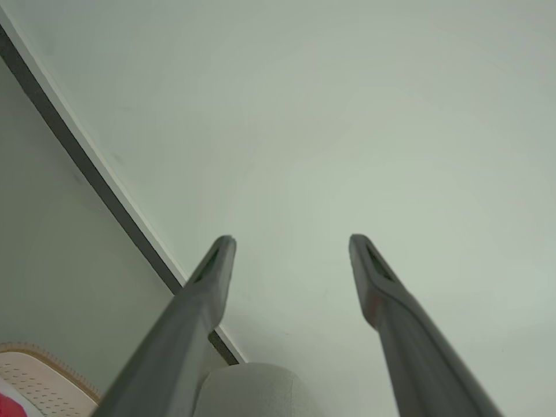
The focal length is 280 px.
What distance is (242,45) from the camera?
0.541 m

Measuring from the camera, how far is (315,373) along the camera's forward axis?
97.0 centimetres

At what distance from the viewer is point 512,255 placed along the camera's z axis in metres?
0.713

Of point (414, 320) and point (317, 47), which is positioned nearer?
point (414, 320)

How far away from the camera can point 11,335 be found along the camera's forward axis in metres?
0.434

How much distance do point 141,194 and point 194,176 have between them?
149 mm

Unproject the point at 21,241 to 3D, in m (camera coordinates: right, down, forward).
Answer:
(-0.461, 0.059, 0.498)

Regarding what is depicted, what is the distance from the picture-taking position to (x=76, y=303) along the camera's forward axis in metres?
0.559

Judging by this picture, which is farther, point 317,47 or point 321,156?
point 321,156

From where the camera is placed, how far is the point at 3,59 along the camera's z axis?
1.844 ft

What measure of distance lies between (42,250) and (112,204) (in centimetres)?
20.0

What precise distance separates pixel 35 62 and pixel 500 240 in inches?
44.46

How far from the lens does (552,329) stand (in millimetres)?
820

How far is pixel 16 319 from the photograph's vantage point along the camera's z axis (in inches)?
17.68

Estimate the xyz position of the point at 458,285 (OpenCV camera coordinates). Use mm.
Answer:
(511, 218, 765)

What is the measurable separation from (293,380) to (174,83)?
2.339 feet

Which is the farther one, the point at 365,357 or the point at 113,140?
the point at 365,357

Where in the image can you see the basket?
(30, 370)
